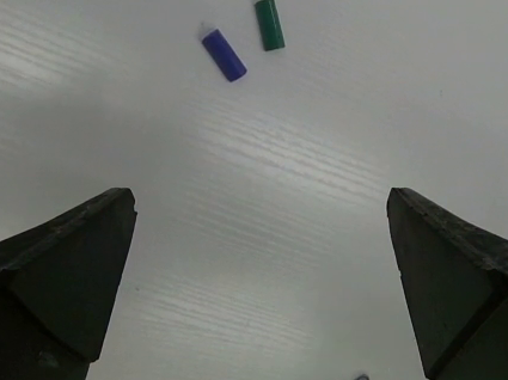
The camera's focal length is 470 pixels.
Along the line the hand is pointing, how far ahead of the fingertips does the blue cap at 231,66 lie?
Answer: 5.0 in.
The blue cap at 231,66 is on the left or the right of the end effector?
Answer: Left.
